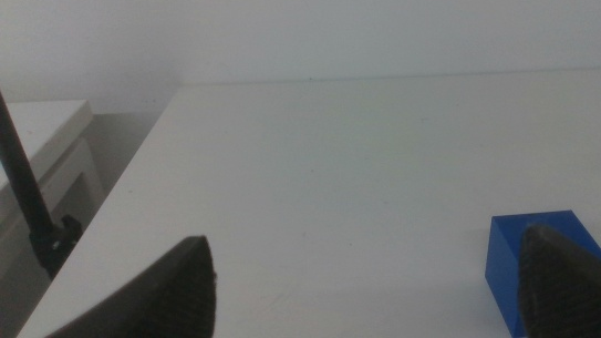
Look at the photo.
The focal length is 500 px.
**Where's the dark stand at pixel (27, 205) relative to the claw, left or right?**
The side of the gripper that the dark stand at pixel (27, 205) is on is the left.

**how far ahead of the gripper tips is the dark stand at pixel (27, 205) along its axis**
In the pointing direction, the distance still to close between the jaws and the dark stand at pixel (27, 205) is 27.7 centimetres.

